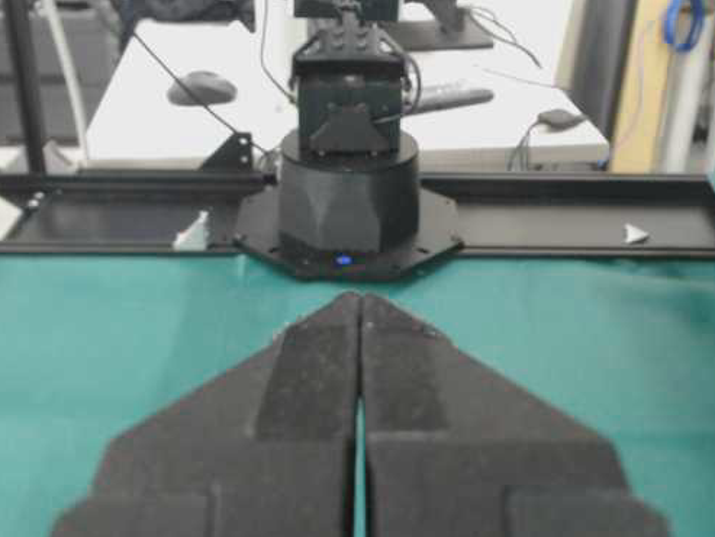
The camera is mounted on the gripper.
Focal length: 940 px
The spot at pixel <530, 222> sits 898 millimetres from the camera.
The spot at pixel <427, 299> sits 764 millimetres from the camera.
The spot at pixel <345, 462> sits 99 millimetres from the camera.
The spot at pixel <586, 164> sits 1244 millimetres from the camera.
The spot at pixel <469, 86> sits 1348 millimetres from the camera.
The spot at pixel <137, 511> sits 81 millimetres from the camera.
